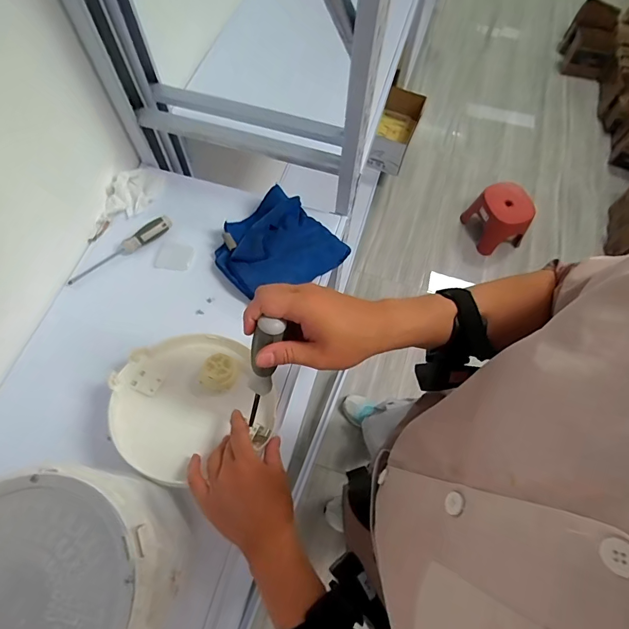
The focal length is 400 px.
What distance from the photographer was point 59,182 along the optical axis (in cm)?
69.9

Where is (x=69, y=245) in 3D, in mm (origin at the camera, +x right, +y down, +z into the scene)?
(-446, -126, 724)

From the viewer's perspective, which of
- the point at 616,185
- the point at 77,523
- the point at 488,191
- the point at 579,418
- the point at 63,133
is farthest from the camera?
the point at 616,185

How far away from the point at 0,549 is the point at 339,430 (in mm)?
1268

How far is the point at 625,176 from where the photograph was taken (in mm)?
2190

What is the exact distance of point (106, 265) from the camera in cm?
66.1

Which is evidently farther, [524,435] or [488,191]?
[488,191]

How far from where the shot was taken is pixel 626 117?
208.4cm

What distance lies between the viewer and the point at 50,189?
702 millimetres

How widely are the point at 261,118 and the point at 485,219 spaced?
143.9cm

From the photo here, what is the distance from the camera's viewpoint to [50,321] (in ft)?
2.161

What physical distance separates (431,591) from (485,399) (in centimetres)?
14.0

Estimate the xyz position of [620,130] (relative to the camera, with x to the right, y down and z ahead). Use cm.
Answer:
(162.0, -97.1, 210.7)

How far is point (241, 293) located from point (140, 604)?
41.4 centimetres

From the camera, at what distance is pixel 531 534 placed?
211 millimetres

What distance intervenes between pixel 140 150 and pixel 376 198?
4.897 feet

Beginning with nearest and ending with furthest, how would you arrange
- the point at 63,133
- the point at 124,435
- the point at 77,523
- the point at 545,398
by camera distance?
the point at 545,398
the point at 77,523
the point at 124,435
the point at 63,133

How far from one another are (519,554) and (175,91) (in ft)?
2.677

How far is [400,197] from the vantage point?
211.6 cm

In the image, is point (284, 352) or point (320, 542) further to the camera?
point (320, 542)

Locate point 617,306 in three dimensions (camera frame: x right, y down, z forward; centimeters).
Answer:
(19.2, -0.5, 25.2)

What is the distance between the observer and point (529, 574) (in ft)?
0.663

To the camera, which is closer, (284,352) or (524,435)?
(524,435)
